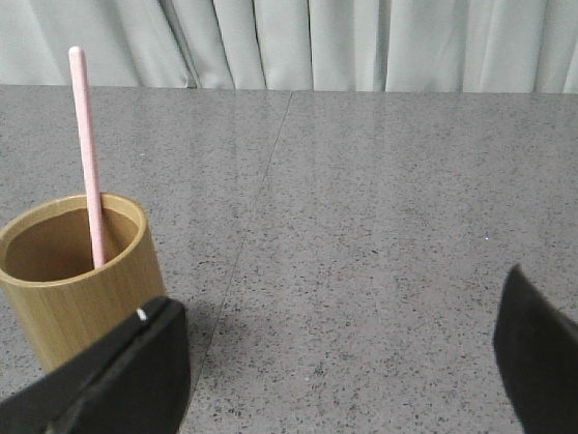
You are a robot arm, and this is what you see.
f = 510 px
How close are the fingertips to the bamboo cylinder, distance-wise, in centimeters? approx 20.2 cm
